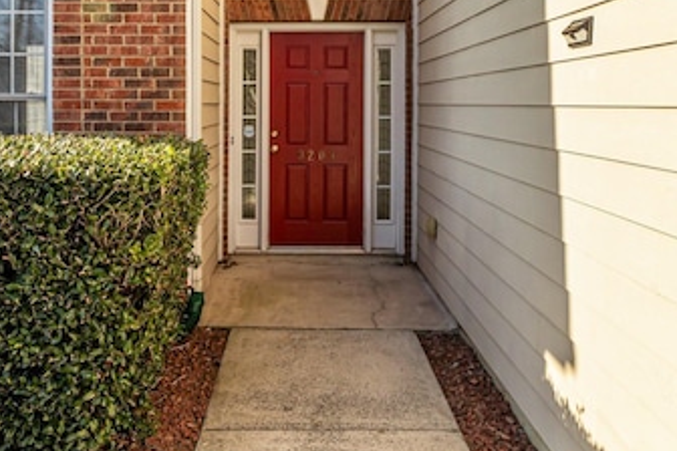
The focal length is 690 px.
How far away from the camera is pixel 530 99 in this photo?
10.6 feet

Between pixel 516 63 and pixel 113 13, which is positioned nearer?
pixel 516 63

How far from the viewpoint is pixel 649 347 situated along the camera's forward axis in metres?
2.30

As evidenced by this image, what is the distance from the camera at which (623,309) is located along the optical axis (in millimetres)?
2449

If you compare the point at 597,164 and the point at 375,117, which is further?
the point at 375,117

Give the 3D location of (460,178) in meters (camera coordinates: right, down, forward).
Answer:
(0.79, -0.32, 4.63)

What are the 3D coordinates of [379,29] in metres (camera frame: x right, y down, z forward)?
(0.38, -1.81, 6.26)

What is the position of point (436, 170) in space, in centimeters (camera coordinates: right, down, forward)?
(74, -44, 543)

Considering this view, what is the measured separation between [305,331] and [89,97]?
2.03m

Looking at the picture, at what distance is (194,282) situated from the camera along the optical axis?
4770 mm

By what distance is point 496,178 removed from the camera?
3.80m

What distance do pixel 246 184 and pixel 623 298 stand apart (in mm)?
4469

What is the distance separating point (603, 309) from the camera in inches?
102

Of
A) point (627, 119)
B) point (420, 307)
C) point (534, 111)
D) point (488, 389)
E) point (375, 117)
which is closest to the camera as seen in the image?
point (627, 119)

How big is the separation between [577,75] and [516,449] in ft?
5.48

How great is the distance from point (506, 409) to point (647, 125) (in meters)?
1.86

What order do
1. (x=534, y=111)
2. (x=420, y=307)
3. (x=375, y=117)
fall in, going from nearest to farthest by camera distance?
(x=534, y=111) → (x=420, y=307) → (x=375, y=117)

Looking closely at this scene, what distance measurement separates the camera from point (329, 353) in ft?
13.8

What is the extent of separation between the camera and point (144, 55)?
418cm

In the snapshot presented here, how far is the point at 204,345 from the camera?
4.32 metres

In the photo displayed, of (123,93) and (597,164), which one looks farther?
(123,93)

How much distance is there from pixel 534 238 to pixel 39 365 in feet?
7.13

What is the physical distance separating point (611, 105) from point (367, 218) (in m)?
4.18
